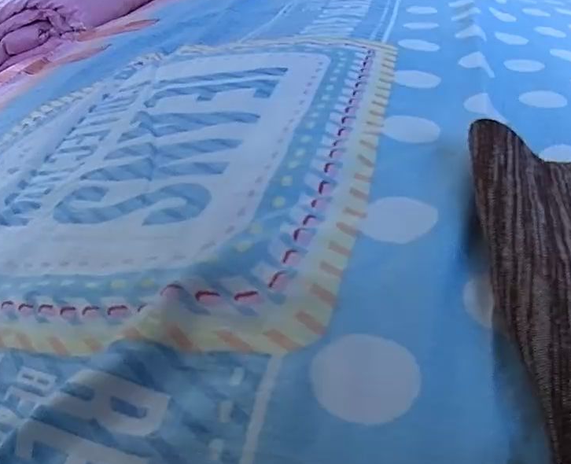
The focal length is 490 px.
> Can you tell how far the soft blue blanket at 353,294 is from the camera in inches?
5.9
> The folded pink quilt at 15,19 — depth in inches?
26.2
> how much deeper in the frame is the surface at 501,20 than the surface at 363,54
I need it in inches.
3.4
> Between the surface at 149,316 and the surface at 5,116, which is at greater depth?
surface at 5,116
> What's the range from the camera to the surface at 485,19 in inches?
16.5
